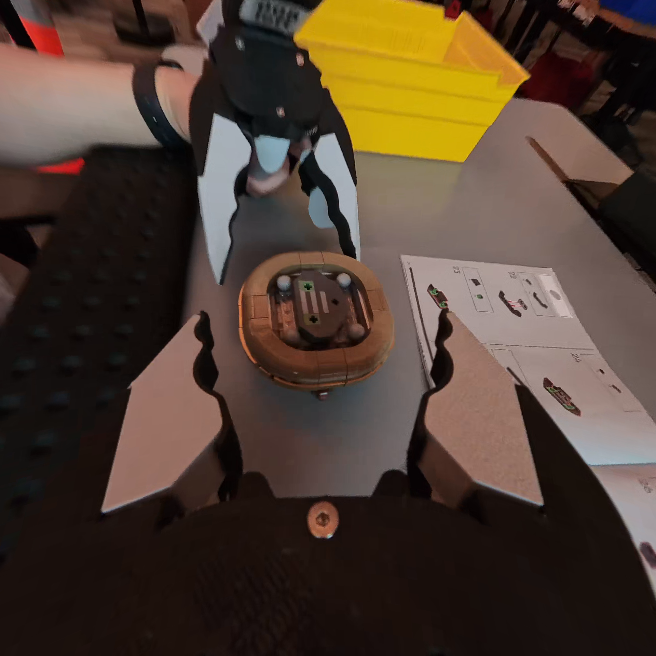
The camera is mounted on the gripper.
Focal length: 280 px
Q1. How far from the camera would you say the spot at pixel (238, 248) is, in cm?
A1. roughly 25 cm

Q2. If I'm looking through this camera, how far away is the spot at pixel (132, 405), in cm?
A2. roughly 8 cm

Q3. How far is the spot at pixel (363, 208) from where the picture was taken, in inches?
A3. roughly 12 in

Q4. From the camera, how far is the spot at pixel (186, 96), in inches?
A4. roughly 9 in

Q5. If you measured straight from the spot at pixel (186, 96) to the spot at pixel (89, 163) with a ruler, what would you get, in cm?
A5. roughly 11 cm

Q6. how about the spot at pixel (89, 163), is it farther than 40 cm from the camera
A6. no

